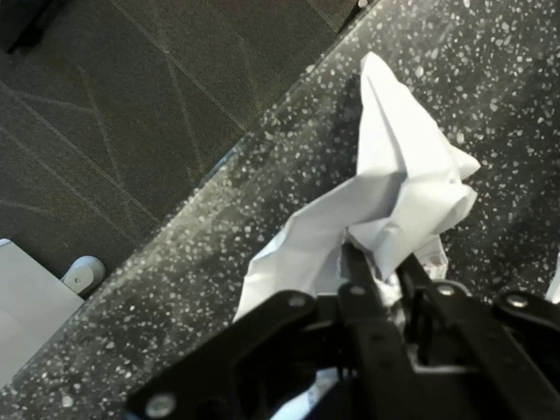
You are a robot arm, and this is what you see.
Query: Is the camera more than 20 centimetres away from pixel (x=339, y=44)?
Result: No.
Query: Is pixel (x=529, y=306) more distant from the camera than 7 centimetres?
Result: Yes.
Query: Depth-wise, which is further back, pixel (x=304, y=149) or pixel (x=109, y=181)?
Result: Pixel (x=109, y=181).
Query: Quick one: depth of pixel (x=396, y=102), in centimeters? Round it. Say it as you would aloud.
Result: Fifteen centimetres.
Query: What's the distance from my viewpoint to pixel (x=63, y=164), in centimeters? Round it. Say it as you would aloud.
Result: One hundred four centimetres.
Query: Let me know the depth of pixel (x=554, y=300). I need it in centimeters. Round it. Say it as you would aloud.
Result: Fifteen centimetres.
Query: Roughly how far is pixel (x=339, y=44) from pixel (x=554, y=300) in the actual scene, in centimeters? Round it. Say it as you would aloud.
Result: Twelve centimetres.
